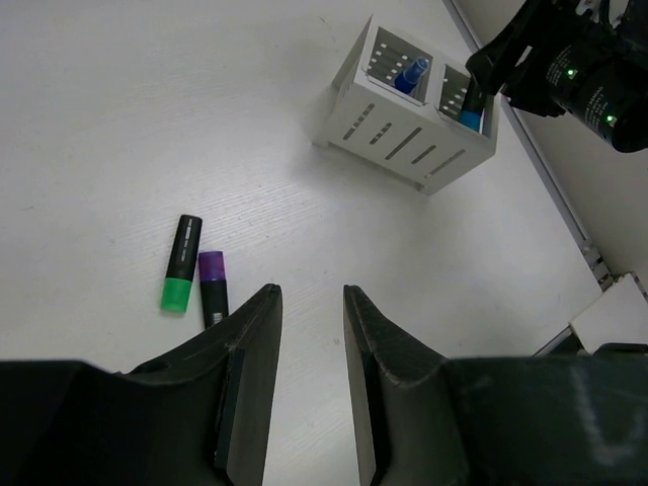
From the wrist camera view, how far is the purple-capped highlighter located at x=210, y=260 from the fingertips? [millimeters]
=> Approximately 297 mm
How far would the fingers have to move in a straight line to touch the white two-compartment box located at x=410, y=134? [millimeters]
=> Approximately 364 mm
